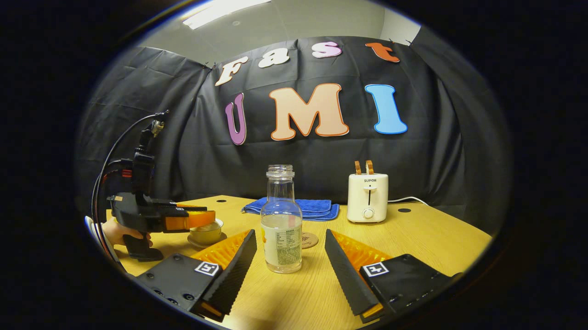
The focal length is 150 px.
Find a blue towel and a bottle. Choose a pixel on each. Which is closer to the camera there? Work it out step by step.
Blue towel: at (319, 211), depth ≈ 48.0 cm
Bottle: at (280, 212), depth ≈ 17.4 cm
Compare the depths: 17.4 < 48.0
Closer: bottle
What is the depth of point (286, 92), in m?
0.691
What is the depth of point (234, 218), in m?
0.449
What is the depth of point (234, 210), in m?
0.553
